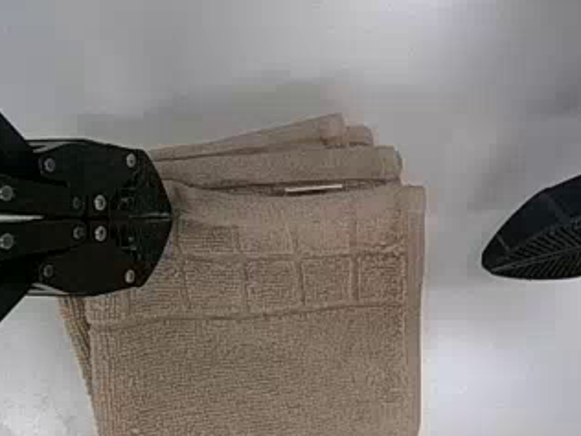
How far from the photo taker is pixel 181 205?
8.09 inches

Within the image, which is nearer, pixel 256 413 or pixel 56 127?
pixel 56 127

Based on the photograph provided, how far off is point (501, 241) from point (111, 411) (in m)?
0.23

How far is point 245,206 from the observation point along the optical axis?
0.691 feet

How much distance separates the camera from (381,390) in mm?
249

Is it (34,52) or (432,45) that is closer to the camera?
(34,52)

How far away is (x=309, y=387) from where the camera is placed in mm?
237

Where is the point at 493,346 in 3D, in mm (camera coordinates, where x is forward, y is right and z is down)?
(294, 153, 97)

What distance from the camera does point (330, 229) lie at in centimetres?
22.1

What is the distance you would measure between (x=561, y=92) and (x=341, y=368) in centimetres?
23.0

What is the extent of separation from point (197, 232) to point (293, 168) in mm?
61

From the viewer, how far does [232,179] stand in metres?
0.21

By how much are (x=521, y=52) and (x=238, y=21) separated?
0.578 feet

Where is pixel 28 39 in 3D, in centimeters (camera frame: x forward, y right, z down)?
(18.1, -11.8, -8.0)

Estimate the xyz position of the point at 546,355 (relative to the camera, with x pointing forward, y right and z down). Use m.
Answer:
(0.311, 0.205, 0.111)

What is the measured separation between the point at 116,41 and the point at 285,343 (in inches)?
7.06

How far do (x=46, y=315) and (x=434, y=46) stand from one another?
260mm

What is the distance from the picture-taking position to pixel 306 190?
0.729 feet

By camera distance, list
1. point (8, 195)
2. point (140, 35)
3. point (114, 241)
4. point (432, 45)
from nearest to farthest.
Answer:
point (8, 195)
point (114, 241)
point (140, 35)
point (432, 45)

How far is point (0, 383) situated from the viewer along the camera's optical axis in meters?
0.21

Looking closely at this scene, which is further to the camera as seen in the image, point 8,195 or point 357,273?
point 357,273

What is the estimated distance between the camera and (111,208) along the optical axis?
0.16 m

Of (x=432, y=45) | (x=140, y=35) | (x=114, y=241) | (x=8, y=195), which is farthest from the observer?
(x=432, y=45)
